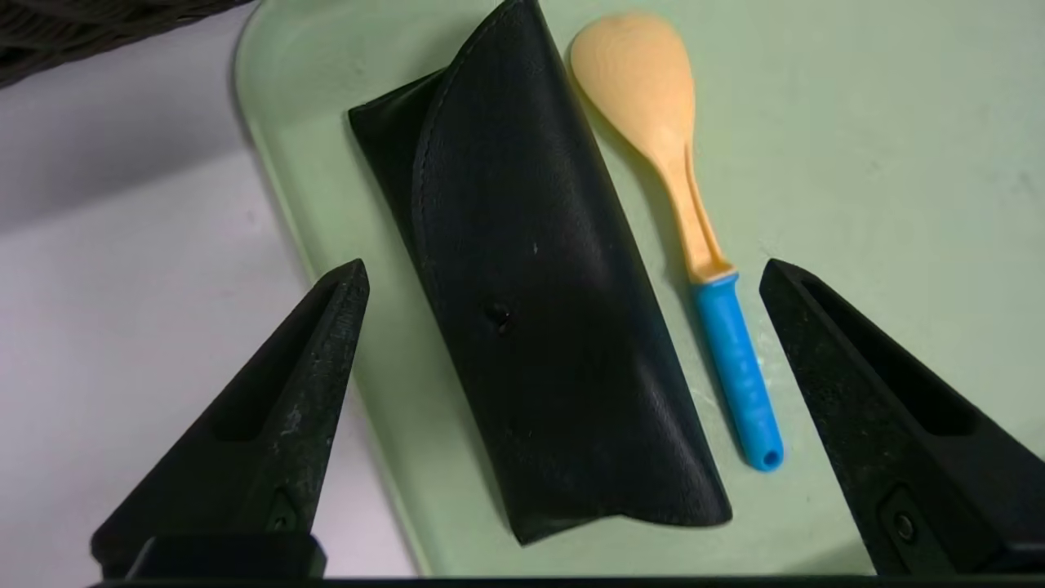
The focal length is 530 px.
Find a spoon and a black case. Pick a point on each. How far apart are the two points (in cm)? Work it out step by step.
Spoon: at (629, 58), depth ≈ 18.2 cm
Black case: at (477, 141), depth ≈ 15.4 cm
Difference across the image ≈ 6.3 cm
Depth difference = 18.2 − 15.4 = 2.8 cm
Straight-line distance = √(difference across the image² + depth difference²) = √(6.3² + 2.8²) = 6.9 cm
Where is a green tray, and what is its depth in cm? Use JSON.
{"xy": [872, 113], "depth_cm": 20.2}
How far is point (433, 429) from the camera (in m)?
0.188
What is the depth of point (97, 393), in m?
0.182
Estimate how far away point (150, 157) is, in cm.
18.3
